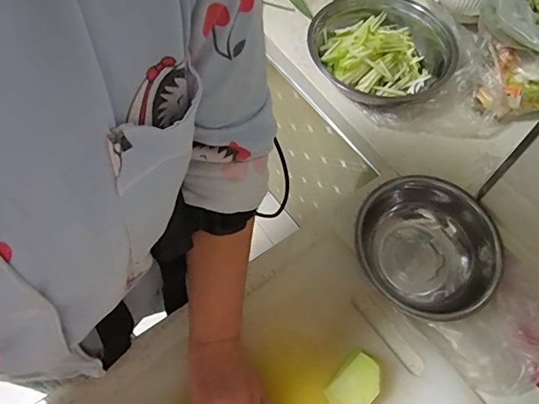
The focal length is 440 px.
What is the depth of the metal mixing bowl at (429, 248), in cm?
57.0
